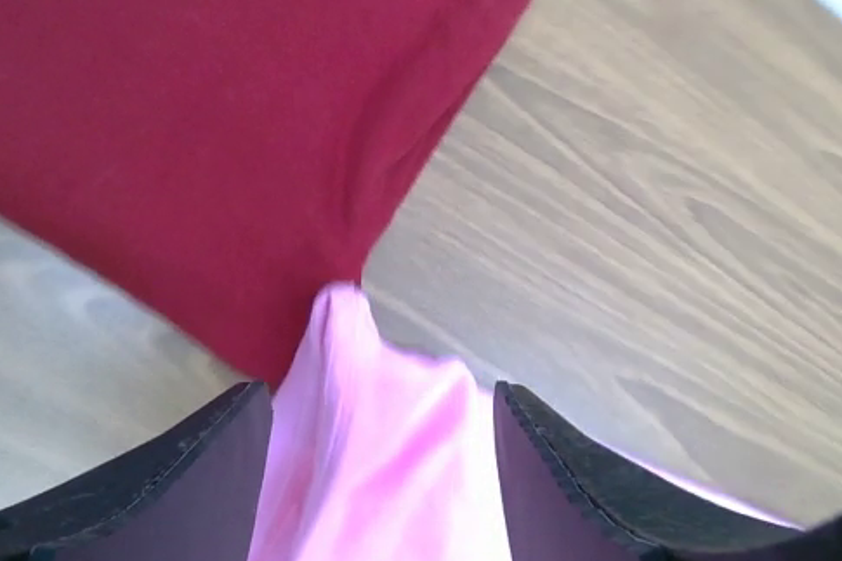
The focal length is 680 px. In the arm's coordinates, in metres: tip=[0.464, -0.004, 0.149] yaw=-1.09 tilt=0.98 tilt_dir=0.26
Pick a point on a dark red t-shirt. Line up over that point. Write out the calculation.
Dark red t-shirt: at (162, 89)
Spot straight below the gripper: (296, 382)
Offset right in the image ≈ -0.050 m
Offset up in the image ≈ 0.109 m
Image right, in the arm's axes = (cos(yaw), sin(yaw)) = (cos(-1.09), sin(-1.09)) = (0.462, -0.887)
Image up, in the arm's axes = (-sin(yaw), cos(yaw)) = (0.887, 0.462)
Move = offset right × image right + offset up × image up = -0.050 × (0.462, -0.887) + 0.109 × (0.887, 0.462) = (0.074, 0.095) m
Target = tip + move = (0.464, -0.004) + (0.074, 0.095) = (0.538, 0.091) m
Distance to move = √(0.074² + 0.095²) = 0.120 m
Already lined up (within 0.02 m)? 0.120 ≥ 0.02, so no
